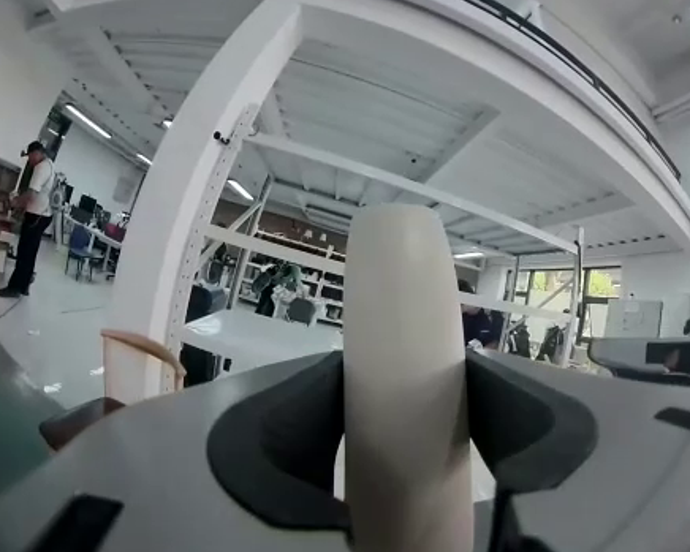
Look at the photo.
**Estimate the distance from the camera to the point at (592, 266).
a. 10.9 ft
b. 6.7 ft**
a. 10.9 ft

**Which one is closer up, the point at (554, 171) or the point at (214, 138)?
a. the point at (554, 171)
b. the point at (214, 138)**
b. the point at (214, 138)

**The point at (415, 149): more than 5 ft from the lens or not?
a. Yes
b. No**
a. Yes

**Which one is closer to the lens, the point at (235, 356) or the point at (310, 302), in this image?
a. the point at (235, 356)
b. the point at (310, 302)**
a. the point at (235, 356)

